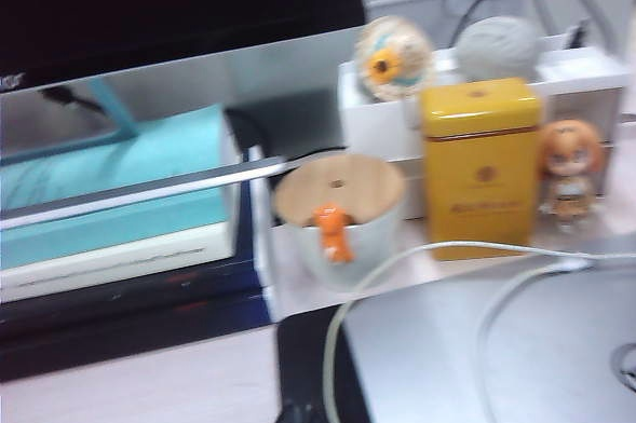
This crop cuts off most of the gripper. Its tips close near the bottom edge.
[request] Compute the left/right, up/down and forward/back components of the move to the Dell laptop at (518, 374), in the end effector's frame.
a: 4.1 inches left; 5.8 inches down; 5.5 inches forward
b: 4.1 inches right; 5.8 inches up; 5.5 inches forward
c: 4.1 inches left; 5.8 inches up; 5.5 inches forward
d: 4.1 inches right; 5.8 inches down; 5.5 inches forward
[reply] d
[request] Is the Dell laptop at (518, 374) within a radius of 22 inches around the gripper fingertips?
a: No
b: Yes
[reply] b
